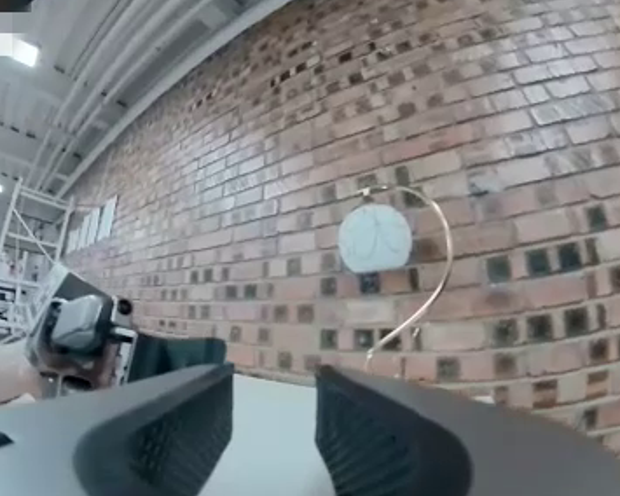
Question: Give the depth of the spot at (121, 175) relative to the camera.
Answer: 59.6 in

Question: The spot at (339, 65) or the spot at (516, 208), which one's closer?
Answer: The spot at (516, 208)

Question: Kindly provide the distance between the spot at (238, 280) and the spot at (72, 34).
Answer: 100.9 in

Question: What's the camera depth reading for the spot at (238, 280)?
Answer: 30.3 in

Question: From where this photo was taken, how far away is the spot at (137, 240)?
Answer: 45.6 in

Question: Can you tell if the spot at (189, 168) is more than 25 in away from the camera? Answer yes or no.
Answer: Yes

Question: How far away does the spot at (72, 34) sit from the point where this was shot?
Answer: 49.2 in

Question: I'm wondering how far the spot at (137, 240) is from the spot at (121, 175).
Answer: 28.6 in

